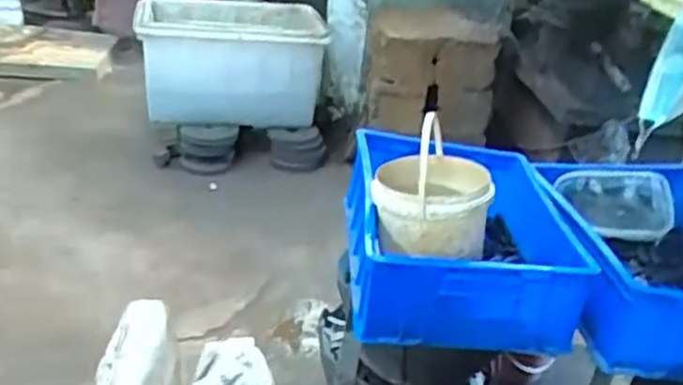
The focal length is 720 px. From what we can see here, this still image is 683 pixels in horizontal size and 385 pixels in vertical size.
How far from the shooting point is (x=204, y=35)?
252.4 centimetres

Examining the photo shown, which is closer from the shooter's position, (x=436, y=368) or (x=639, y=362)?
(x=639, y=362)

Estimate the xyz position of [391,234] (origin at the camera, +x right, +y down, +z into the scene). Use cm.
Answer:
(6.6, 5.5, 95.2)

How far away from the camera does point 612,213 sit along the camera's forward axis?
1234 mm

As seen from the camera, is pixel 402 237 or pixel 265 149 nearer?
pixel 402 237

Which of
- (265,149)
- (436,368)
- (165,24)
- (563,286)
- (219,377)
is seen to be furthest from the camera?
(265,149)

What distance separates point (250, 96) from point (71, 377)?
123.7 centimetres

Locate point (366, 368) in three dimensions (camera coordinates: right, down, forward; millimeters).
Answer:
(52, 369, 1513)

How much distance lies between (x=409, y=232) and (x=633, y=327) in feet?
1.044

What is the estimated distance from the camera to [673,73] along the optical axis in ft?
3.333

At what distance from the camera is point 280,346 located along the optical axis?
1.920 m

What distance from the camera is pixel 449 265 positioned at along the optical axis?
2.908 feet

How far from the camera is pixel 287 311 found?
2.134 meters

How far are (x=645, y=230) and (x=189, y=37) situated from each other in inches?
72.62

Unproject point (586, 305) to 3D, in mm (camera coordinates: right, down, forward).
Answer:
(318, 147, 934)

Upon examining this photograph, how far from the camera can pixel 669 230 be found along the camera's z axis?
119.8 cm

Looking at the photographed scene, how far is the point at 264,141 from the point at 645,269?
6.191ft

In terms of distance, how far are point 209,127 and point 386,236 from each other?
2.051 m

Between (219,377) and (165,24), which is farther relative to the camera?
(165,24)

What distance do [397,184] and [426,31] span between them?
1.965 m

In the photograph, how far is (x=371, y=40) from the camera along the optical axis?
2873 mm

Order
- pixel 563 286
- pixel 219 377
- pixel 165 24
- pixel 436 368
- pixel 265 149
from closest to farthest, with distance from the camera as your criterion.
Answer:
pixel 219 377 → pixel 563 286 → pixel 436 368 → pixel 165 24 → pixel 265 149

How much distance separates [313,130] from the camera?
281.5 cm
